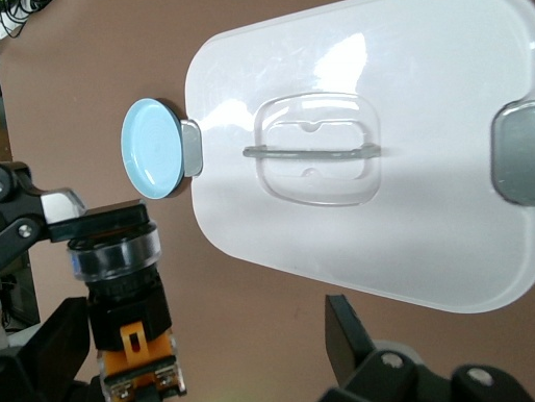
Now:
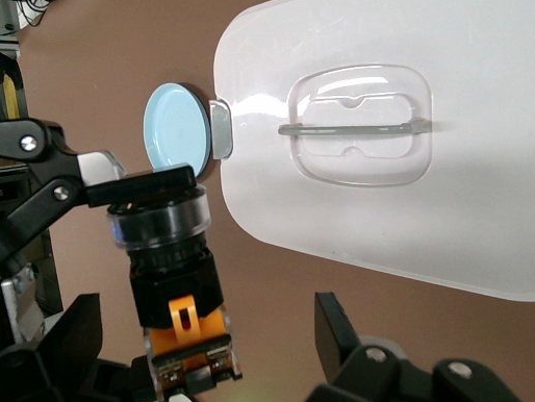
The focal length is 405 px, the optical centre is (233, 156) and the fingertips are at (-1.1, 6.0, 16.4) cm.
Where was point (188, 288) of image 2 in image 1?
[138, 315]
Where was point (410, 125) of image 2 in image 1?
[361, 151]
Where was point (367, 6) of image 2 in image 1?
[324, 39]
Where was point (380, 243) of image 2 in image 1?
[336, 258]
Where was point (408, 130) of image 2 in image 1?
[359, 156]
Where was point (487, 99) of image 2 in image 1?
[428, 128]
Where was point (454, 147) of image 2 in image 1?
[400, 171]
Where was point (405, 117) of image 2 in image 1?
[357, 142]
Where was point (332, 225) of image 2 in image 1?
[293, 241]
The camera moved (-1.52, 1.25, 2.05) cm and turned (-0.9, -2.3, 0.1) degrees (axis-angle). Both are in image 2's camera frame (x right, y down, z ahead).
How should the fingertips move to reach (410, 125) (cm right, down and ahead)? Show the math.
Match in image 1: (361, 151)
Lens distortion: small
Corrected for the turn = (361, 151) rotated by (0.9, 2.3, -0.1) degrees = (379, 144)
Parallax in x = 379 - 410 = -31 px
Pixels from centre = 379 - 233 = 146 px
Depth = (focal length * move right - pixels from centre * move ahead) / parallax = (405 * (-1.52) - 146 * 2.05) / (-31) = (-615.6 - 299.3) / (-31) = -914.9 / (-31) = 29.5 cm
Right of the camera = (x - centre x) * depth / focal length = (410 - 233) * 29.5 / 405 = 12.9 cm
Down from the camera = (y - centre y) * depth / focal length = (125 - 156) * 29.5 / 405 = -2.3 cm
Offset = (right, down, depth) - fingertips = (12.9, -2.3, 29.5) - (-1.1, 6.0, 16.4) = (14.0, -8.3, 13.1) cm
Between the fingers? no
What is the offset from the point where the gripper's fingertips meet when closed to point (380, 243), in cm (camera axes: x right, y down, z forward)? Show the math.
Match in image 1: (336, 258)
Lens distortion: small
Corrected for the turn = (336, 258) rotated by (0.9, 2.3, -0.1) degrees = (353, 252)
Parallax in x = 353 - 380 = -27 px
Pixels from centre = 353 - 233 = 120 px
Depth = (focal length * move right - pixels from centre * move ahead) / parallax = (405 * (-1.52) - 120 * 2.05) / (-27) = (-615.6 - 246) / (-27) = -861.6 / (-27) = 31.9 cm
Right of the camera = (x - centre x) * depth / focal length = (380 - 233) * 31.9 / 405 = 11.6 cm
Down from the camera = (y - centre y) * depth / focal length = (243 - 156) * 31.9 / 405 = 6.9 cm
Offset = (right, down, depth) - fingertips = (11.6, 6.9, 31.9) - (-1.1, 6.0, 16.4) = (12.7, 0.9, 15.5) cm
Between the fingers? no
